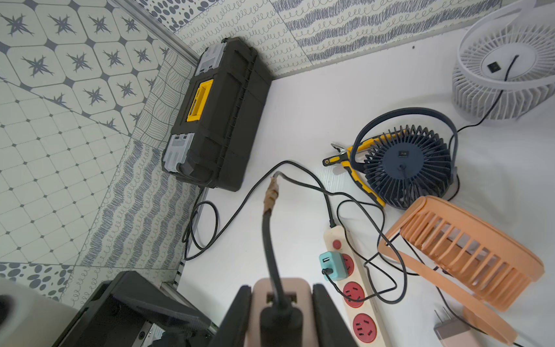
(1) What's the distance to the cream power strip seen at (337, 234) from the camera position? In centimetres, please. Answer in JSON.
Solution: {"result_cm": 42.5}
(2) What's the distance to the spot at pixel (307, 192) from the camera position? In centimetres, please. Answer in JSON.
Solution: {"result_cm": 52.8}
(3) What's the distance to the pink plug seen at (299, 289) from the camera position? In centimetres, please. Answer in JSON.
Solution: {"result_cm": 8.7}
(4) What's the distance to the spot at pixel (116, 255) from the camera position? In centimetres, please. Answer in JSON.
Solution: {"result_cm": 66.1}
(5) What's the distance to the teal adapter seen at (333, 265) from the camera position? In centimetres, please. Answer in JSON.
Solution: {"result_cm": 36.1}
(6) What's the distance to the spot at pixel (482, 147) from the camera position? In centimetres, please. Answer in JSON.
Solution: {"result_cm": 35.5}
